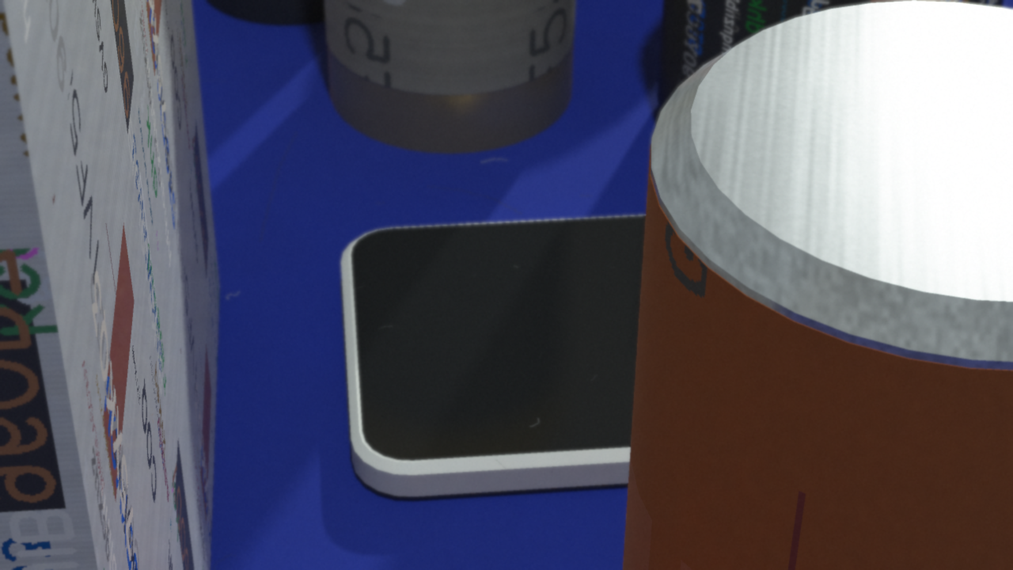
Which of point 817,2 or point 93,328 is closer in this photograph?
point 93,328

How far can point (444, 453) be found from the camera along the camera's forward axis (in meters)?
0.33

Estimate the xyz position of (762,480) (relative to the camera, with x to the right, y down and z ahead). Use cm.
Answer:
(2.6, 2.0, 19.9)

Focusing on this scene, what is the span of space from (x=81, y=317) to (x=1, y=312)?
17mm

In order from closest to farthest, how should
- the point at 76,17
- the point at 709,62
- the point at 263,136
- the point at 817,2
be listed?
the point at 76,17
the point at 709,62
the point at 817,2
the point at 263,136

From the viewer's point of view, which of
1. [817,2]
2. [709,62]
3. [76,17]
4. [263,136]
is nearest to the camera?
[76,17]

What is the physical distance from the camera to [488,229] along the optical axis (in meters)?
0.39

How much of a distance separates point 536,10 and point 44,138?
0.837 feet

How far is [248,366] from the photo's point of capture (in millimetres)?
362

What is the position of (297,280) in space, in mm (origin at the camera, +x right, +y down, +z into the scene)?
(-42, -1, 384)

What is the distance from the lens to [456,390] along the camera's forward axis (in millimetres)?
345

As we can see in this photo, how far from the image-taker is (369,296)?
367 mm

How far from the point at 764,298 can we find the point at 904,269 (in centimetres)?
1.3

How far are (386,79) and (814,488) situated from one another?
0.774ft

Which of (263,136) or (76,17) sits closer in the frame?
(76,17)

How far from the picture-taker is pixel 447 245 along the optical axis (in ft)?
1.25

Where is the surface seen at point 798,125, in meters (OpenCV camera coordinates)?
(0.031, -0.017, 0.204)

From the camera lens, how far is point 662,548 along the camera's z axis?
8.66 inches

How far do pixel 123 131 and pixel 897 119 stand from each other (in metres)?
0.09

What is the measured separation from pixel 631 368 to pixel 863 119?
15.0 centimetres

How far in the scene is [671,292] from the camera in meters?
0.20

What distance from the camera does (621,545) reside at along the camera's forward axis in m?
0.33
